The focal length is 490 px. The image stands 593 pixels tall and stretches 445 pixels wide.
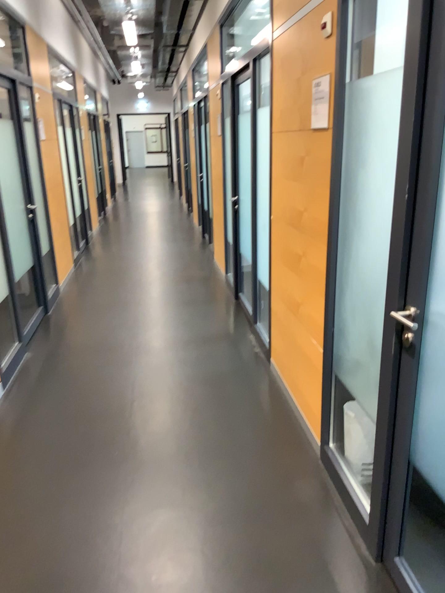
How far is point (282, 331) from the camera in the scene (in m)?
2.93

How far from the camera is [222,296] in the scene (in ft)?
16.0

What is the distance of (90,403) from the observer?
10.1 feet

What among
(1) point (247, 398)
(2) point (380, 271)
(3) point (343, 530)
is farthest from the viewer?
(1) point (247, 398)

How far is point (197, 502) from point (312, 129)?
180 cm

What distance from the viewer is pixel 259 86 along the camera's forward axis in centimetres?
367

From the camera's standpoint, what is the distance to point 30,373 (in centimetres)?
351

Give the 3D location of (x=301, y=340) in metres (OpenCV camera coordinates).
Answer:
(0.43, 0.27, 2.66)

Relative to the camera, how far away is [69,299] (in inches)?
194

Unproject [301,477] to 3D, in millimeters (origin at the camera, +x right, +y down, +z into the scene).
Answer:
(382, 897, 2357)

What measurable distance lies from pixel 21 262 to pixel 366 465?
2.84m

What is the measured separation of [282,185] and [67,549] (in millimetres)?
1925

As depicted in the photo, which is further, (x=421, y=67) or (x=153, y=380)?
(x=153, y=380)

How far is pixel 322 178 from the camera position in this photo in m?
2.34

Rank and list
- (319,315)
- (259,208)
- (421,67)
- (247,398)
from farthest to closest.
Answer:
(259,208) → (247,398) → (319,315) → (421,67)

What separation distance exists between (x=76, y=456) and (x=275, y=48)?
229 cm

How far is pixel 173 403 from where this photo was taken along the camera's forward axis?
9.93 ft

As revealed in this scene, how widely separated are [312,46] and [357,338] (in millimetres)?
1343

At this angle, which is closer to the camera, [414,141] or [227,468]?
[414,141]

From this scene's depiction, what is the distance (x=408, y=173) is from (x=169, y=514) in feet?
5.48

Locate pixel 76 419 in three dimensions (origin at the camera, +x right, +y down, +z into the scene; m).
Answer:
(-0.85, 0.76, 2.89)

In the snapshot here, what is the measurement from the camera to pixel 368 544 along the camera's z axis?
1.83 meters
